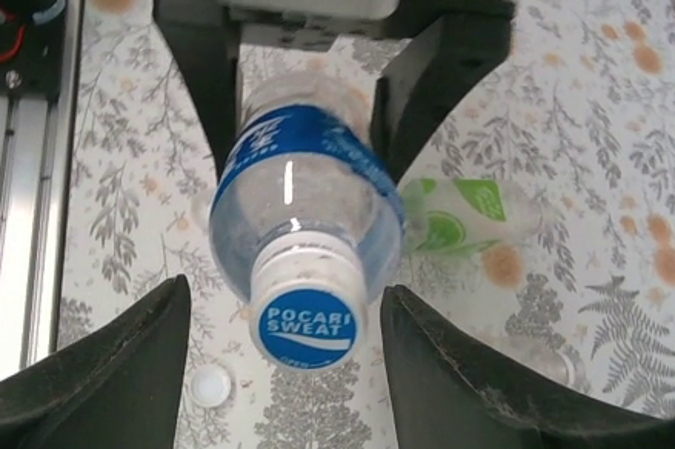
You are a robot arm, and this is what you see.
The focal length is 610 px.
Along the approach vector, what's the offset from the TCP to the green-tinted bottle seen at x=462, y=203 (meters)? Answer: 0.249 meters
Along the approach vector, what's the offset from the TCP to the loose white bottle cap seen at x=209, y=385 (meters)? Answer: 0.113 meters
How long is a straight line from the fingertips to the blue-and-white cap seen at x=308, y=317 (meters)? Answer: 0.008 meters
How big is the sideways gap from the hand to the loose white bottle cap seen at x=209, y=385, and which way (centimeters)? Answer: 6.0 centimeters left
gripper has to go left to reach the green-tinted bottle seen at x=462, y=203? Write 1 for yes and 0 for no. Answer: 0
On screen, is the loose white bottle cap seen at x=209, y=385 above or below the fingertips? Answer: below
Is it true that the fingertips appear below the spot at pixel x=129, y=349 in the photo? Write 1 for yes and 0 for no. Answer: 0
